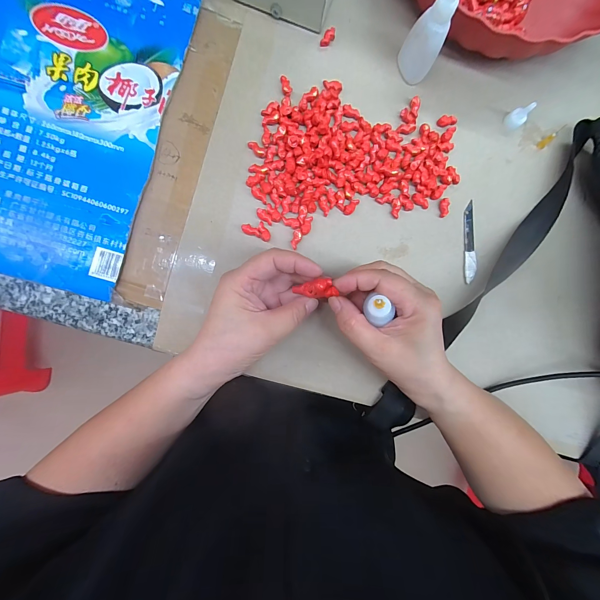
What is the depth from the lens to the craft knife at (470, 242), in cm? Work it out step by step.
Opposite edges: (469, 201), (470, 283)
Real span across the line of sight ≈ 8.2 cm
Span in the image = sqrt((470 - 469)^2 + (283 - 201)^2) = 82 px
Focal length ≈ 280 px
Depth = focal length * real span / span in the image = 280 * 8.2 / 82 = 28.0 cm
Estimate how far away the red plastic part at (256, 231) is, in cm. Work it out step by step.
Opposite edges: (241, 225), (270, 237)
Real span across the line of sight ≈ 2.9 cm
Span in the image = sqrt((270 - 241)^2 + (237 - 225)^2) = 31 px
Depth = focal length * real span / span in the image = 280 * 2.9 / 31 = 26.2 cm
